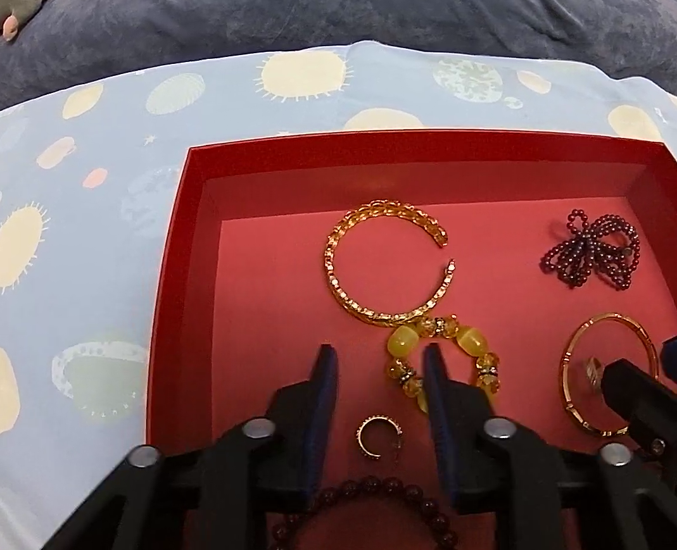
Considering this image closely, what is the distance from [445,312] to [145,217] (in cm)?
16.0

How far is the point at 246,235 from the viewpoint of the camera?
18.1 cm

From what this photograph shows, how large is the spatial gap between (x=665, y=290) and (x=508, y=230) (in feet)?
0.332

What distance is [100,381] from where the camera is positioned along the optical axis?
0.150m

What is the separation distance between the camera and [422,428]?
0.453 ft

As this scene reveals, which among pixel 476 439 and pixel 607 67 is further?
pixel 607 67

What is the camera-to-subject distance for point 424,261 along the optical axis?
172mm

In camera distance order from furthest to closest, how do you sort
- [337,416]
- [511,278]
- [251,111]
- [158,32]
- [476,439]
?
[158,32]
[251,111]
[511,278]
[337,416]
[476,439]

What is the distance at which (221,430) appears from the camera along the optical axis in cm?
13.9

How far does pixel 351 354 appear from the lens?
0.503 feet

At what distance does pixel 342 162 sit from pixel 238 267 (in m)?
0.066

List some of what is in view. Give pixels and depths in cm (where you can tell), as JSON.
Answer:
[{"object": "open gold cuff", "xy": [388, 266], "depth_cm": 17.0}, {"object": "dark purple bead bow", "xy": [594, 250], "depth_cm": 16.2}, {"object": "pale blue cloth", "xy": [30, 235]}, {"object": "small gold ring", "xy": [379, 437]}, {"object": "red box", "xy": [176, 285], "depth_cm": 12.7}, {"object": "chunky yellow stone bracelet", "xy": [442, 355]}]

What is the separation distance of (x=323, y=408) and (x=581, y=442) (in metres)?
0.116

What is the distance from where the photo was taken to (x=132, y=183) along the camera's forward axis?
0.204 metres

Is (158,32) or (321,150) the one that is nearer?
(321,150)

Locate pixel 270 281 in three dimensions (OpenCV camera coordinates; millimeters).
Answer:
(-30, 3, 169)

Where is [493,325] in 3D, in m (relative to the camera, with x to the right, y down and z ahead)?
(0.065, 0.022, 0.156)

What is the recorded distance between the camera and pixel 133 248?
183mm
